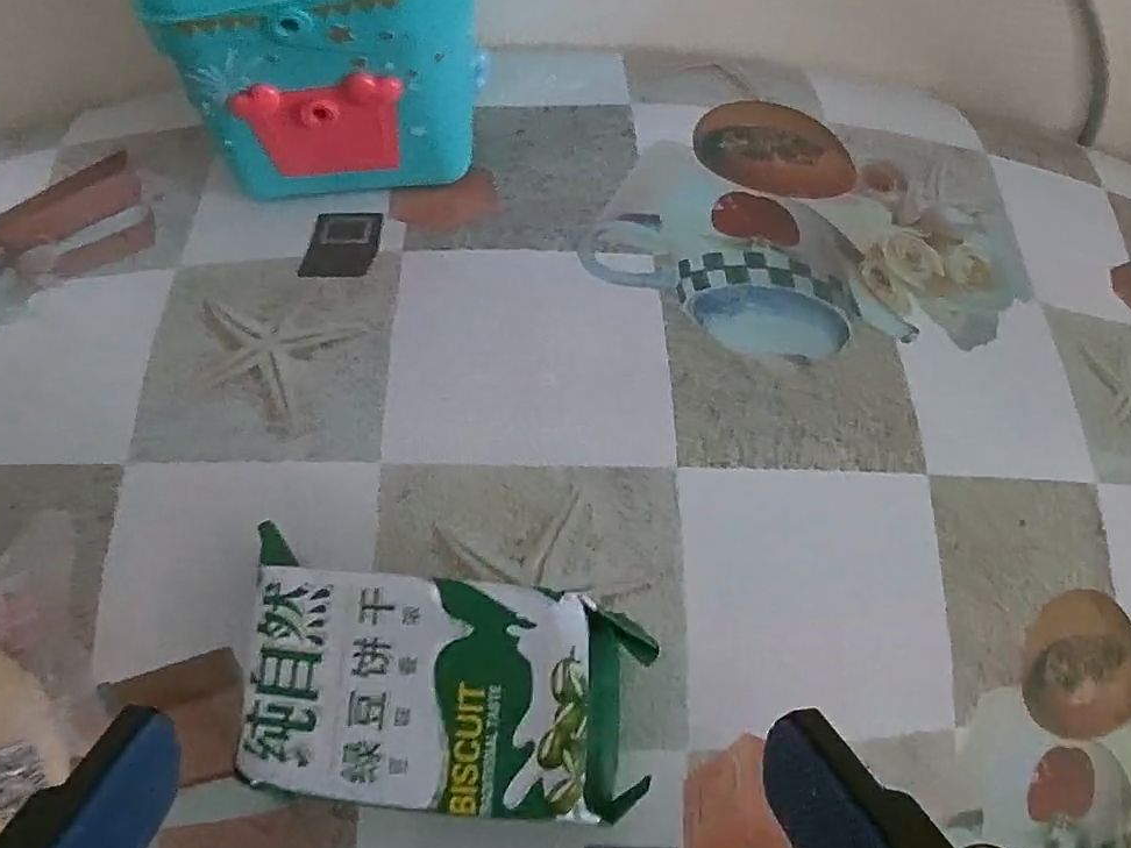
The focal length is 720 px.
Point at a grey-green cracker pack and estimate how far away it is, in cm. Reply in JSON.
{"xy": [464, 698], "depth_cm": 11.6}
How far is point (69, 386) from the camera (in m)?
0.174
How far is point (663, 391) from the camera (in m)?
0.161
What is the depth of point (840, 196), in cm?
18.0
